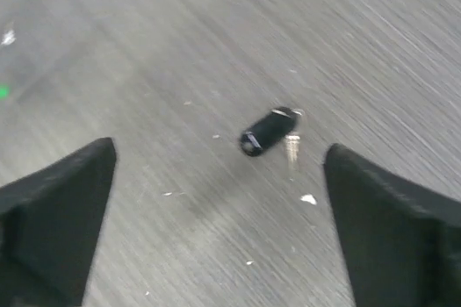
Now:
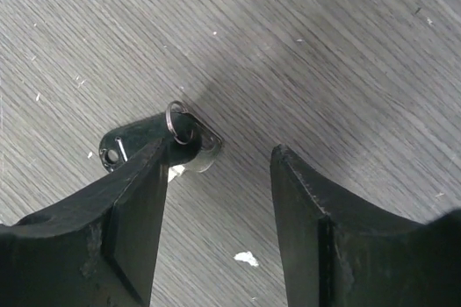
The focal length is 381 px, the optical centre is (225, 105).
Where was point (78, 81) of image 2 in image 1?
[214, 93]
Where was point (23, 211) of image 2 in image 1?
[164, 174]
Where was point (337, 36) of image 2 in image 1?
[353, 74]
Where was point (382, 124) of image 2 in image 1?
[378, 117]
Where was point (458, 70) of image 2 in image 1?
[411, 91]
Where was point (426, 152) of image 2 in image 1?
[401, 131]
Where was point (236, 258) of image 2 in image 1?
[302, 199]
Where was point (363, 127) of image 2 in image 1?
[369, 119]
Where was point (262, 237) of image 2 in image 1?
[317, 184]
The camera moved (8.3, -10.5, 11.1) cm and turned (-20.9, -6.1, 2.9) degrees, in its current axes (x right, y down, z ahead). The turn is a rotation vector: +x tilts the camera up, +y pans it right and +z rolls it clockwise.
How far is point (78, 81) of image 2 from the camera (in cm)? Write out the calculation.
Match in image 1: (214, 93)
Lens distortion: small
Corrected for the turn = (214, 93) rotated by (20.9, 6.1, -2.9) degrees = (251, -55)
Shift in x = 251 - 78 = 173 px
Pixels from centre = 251 - 225 = 26 px
Depth = (focal length × move right - pixels from centre × move ahead) / shift = (381 × 8.3 - 26 × 11.1) / 173 = (3162.3 - 288.6) / 173 = 2873.7 / 173 = 16.6 cm
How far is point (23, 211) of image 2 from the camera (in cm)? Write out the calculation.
Match in image 1: (164, 174)
Lens distortion: small
Corrected for the turn = (164, 174) rotated by (20.9, 6.1, -2.9) degrees = (205, 35)
Shift in x = 205 - 23 = 182 px
Pixels from centre = 205 - 225 = -20 px
Depth = (focal length × move right - pixels from centre × move ahead) / shift = (381 × 8.3 - (-20) × 11.1) / 182 = (3162.3 - (-222)) / 182 = 3384.3 / 182 = 18.6 cm
